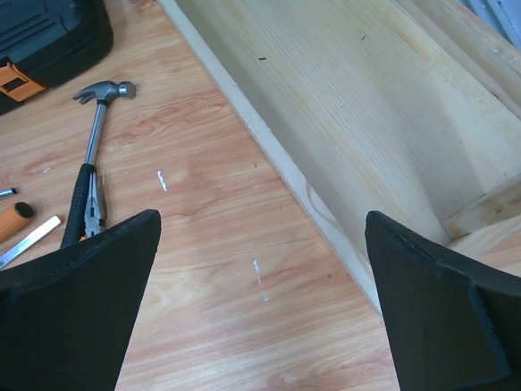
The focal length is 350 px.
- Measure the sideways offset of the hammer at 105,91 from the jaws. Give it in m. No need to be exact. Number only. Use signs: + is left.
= +0.20
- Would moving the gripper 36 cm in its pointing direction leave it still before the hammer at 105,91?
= no
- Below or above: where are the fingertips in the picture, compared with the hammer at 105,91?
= below
